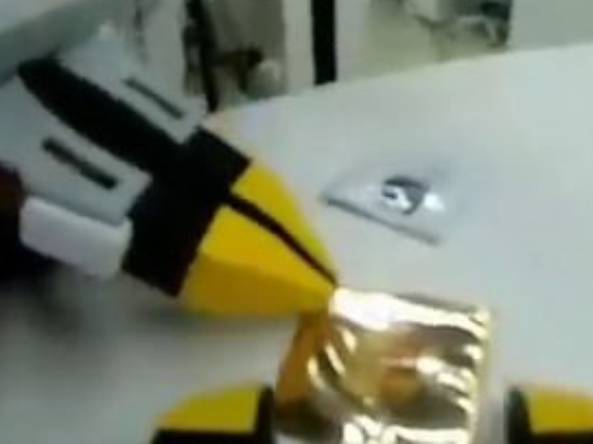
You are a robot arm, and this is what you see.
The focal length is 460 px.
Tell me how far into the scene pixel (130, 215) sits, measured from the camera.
roughly 120 mm
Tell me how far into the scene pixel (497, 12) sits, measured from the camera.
roughly 2797 mm
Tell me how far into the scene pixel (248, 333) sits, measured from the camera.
roughly 157 mm
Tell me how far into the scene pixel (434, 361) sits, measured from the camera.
roughly 137 mm
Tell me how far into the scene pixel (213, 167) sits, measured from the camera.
roughly 152 mm
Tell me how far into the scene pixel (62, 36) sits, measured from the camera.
roughly 131 mm
